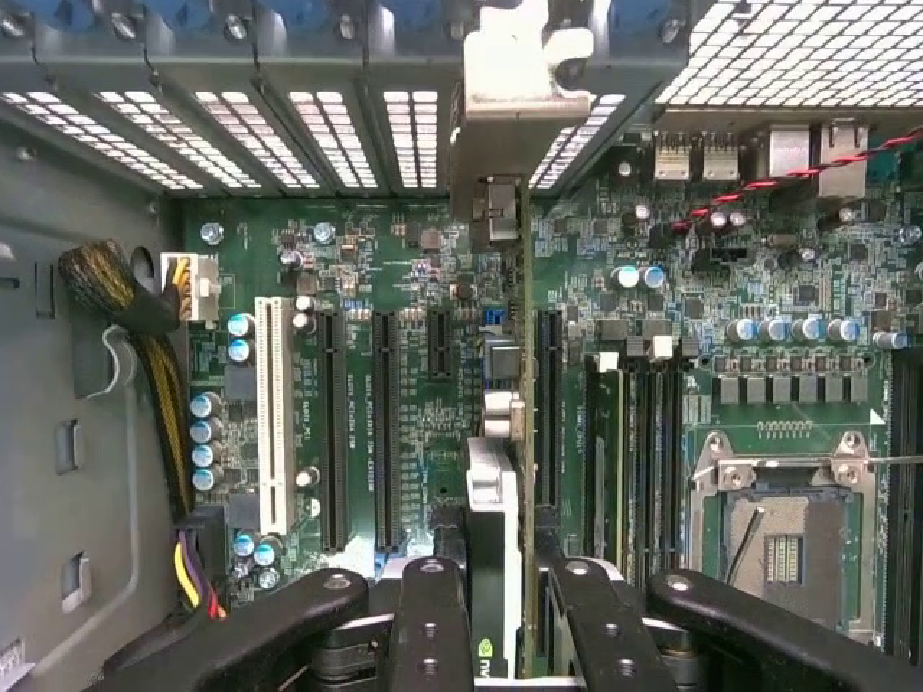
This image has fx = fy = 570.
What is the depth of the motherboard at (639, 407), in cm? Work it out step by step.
True size ~ 27.3 cm
Edges: (198, 419), (895, 401)
Size in the image = sqrt((895 - 198)**2 + (419 - 401)**2) = 697 px
Distance from the camera = focal length * true size / size in the image = 570 * 27.3 / 697 = 22.3 cm
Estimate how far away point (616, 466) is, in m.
0.210
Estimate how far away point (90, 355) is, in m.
0.163
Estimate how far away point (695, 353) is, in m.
0.203
